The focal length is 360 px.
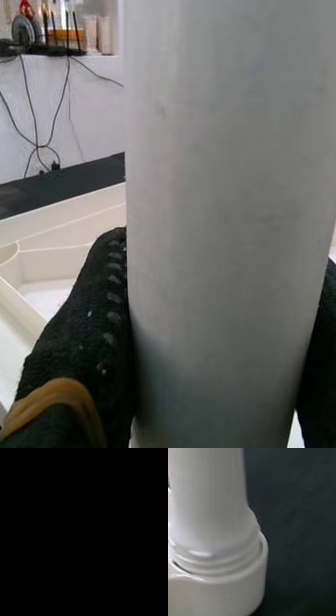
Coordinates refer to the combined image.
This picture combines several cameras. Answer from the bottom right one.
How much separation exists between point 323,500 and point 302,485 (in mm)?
31

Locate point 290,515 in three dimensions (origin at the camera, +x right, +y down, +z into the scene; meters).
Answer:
(0.031, -0.014, 0.297)

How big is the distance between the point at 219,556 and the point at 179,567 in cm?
2.2

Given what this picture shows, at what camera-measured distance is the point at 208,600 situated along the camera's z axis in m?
0.192

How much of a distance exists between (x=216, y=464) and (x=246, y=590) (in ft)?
0.241

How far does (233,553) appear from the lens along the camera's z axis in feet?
0.603

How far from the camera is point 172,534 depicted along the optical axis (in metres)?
0.183

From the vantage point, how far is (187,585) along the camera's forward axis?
0.187 meters

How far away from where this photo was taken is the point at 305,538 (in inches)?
10.68

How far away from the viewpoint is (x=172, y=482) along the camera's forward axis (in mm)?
165

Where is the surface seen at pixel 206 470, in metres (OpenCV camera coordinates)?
(-0.020, -0.027, 0.155)

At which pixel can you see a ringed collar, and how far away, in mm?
[218, 554], 182 mm

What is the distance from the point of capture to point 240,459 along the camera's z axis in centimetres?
16.5

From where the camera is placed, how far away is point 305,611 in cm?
21.2
